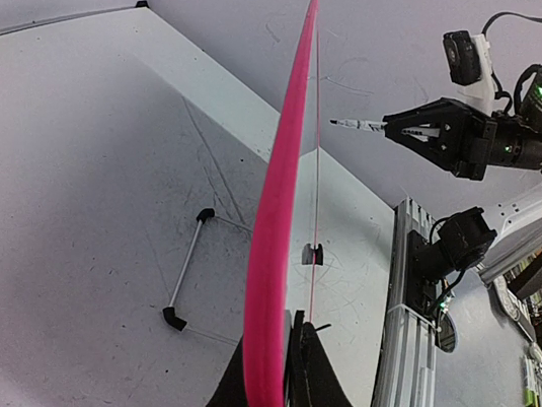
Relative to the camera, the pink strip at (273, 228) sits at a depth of 59 millimeters.
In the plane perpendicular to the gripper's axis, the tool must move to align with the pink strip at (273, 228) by 2 millimeters to the left and 51 millimeters up.
